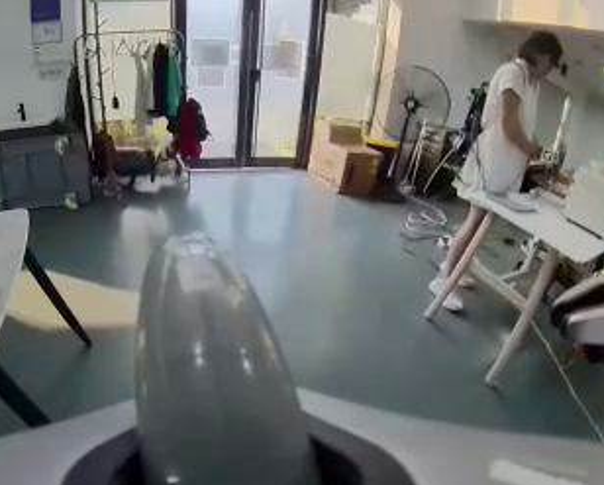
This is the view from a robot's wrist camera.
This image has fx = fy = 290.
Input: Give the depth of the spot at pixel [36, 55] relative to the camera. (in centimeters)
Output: Roughly 148.6cm from the viewpoint.
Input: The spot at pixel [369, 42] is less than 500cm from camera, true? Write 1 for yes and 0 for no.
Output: 1
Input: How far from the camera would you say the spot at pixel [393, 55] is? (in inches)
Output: About 117.2in from the camera.
